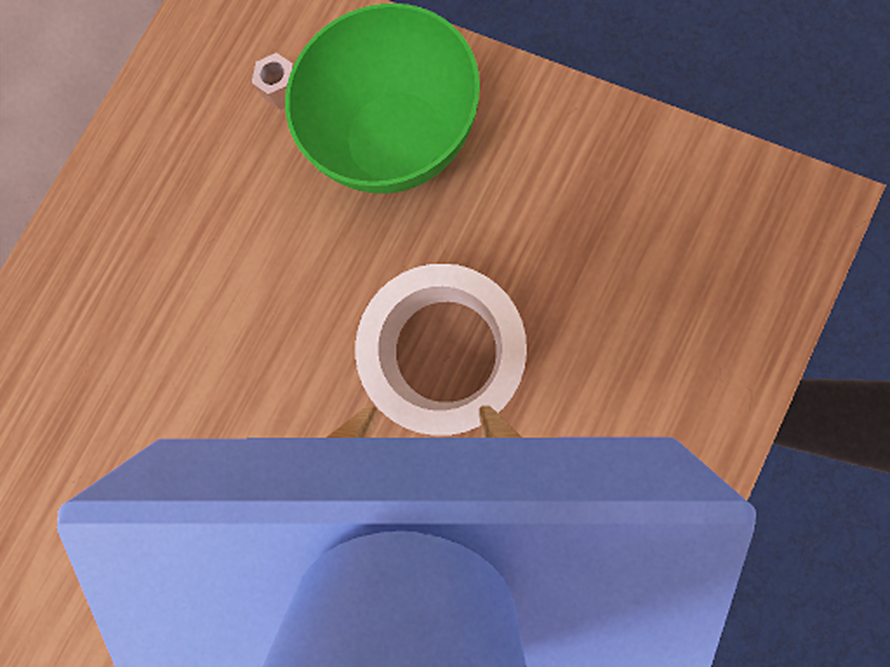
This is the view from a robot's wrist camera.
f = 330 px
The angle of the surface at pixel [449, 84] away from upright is 38°.
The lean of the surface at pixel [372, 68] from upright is 41°.
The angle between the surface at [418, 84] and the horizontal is 43°.
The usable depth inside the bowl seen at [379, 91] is 4.3 centimeters.
